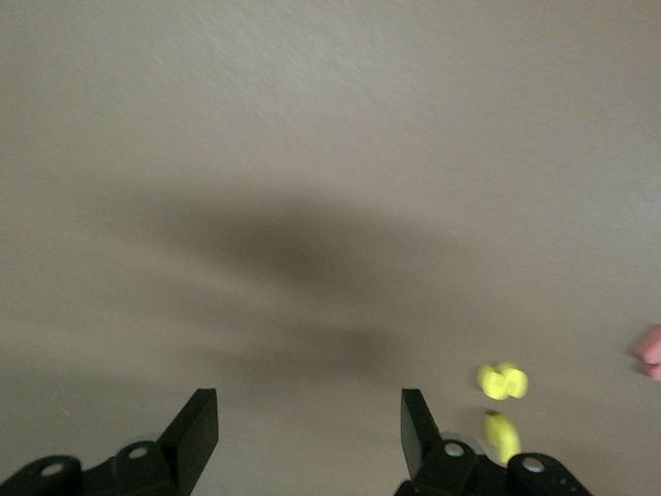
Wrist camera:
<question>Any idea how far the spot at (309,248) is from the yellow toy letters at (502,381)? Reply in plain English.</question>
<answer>Measured in 3D, the distance from the spot at (309,248) to the yellow toy letters at (502,381) is 14.2 centimetres.</answer>
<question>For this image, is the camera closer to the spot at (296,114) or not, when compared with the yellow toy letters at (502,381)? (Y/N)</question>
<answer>Y.</answer>
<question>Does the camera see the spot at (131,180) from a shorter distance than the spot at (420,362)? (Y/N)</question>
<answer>Y.</answer>
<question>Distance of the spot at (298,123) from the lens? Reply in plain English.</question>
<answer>The estimated depth of the spot at (298,123) from the camera is 19.8 centimetres.</answer>
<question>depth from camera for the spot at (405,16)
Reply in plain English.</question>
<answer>Along the camera's viewing axis, the spot at (405,16) is 18.9 centimetres out.</answer>
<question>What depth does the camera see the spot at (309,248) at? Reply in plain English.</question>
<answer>The spot at (309,248) has a depth from the camera of 21.5 centimetres.</answer>
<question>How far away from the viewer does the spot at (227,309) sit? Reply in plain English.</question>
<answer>The range from the camera to the spot at (227,309) is 22.0 centimetres.</answer>
